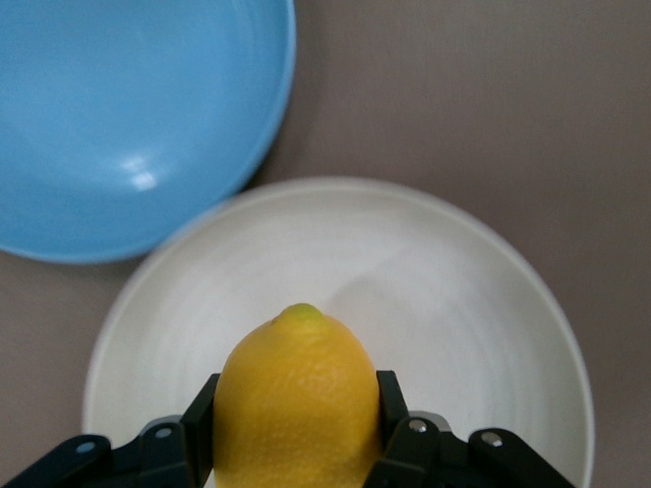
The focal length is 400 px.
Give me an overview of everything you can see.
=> A yellow lemon sits between the two black fingers of my gripper, in front of a round white plate. A blue dish is partly in view at the upper left. Both dishes rest on a plain brownish-grey surface.
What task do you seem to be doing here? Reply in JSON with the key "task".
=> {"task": "picking up a lemon or placing it on a white plate"}
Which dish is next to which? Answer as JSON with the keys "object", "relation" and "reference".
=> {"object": "blue dish", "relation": "next to", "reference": "white plate"}
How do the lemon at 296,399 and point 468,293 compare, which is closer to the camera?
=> The lemon at 296,399.
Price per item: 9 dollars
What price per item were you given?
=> 9 dollars
